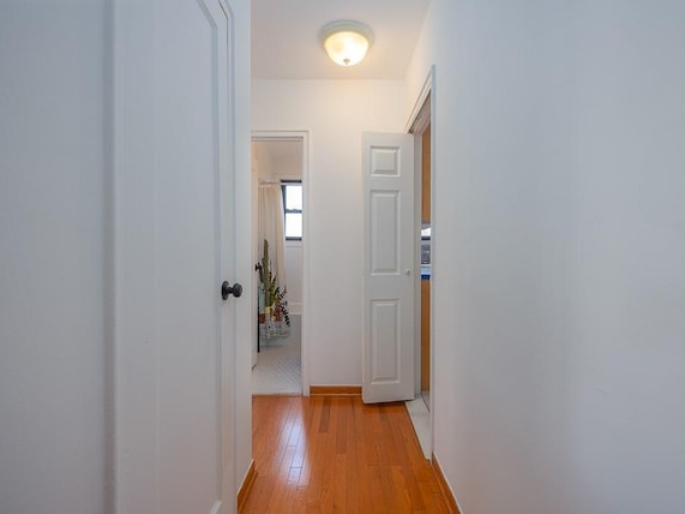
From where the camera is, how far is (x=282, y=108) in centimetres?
260

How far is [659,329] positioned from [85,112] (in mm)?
960

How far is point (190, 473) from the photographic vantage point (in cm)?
89

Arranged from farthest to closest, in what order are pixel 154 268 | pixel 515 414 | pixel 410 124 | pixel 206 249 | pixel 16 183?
pixel 410 124, pixel 206 249, pixel 515 414, pixel 154 268, pixel 16 183

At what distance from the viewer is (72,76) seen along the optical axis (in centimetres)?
48

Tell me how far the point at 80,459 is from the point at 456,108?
1.58m

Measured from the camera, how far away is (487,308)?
1057 mm

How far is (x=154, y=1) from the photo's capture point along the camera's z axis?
691 millimetres

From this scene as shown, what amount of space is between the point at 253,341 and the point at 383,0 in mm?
3022

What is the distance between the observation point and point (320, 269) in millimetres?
2613

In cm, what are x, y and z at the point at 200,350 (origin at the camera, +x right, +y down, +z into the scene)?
(-43, 28, 98)

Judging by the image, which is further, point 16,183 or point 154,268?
point 154,268

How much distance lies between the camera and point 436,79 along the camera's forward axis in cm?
166

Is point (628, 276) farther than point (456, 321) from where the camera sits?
No

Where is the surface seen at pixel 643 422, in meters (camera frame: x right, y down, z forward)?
(0.49, 0.27, 0.50)

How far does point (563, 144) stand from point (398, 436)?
6.11ft

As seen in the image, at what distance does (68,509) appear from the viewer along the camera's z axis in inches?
18.9

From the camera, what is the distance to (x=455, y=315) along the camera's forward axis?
1359mm

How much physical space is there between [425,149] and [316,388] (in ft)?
7.38

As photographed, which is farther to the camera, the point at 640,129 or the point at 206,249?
the point at 206,249

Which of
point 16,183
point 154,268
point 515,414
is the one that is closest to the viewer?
point 16,183

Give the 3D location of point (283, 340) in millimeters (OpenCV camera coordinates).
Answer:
(-789, 1134, 4296)

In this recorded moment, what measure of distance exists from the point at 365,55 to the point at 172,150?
6.40 ft
